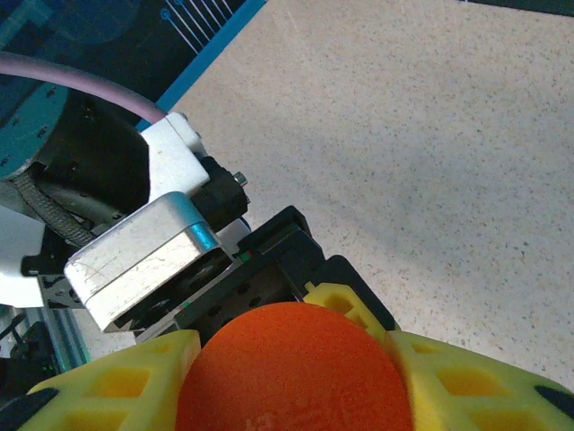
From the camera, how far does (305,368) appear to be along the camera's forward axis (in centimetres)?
7.1

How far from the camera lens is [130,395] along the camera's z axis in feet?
0.234

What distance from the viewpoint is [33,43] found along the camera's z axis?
0.551 metres

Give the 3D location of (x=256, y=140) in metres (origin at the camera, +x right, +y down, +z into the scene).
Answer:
(-0.048, -0.118, 0.527)

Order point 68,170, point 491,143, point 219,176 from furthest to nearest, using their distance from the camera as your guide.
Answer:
1. point 491,143
2. point 68,170
3. point 219,176

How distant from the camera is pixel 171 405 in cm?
6.5

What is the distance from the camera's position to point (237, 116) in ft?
1.872

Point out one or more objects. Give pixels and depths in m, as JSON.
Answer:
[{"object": "orange cap", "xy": [291, 359], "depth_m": 0.072}]

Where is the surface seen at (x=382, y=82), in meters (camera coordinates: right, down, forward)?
(0.126, -0.183, 0.467)

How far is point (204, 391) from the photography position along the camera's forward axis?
0.070 metres

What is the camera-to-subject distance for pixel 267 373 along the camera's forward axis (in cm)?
7.1

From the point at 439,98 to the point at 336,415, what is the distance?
0.431 meters

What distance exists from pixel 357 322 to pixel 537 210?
10.75 inches

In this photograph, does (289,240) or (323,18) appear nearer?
(289,240)

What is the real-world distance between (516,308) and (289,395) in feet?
0.998

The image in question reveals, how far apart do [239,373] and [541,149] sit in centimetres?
38.9

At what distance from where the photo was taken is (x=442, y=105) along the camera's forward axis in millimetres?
412

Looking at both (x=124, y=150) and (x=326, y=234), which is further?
(x=326, y=234)
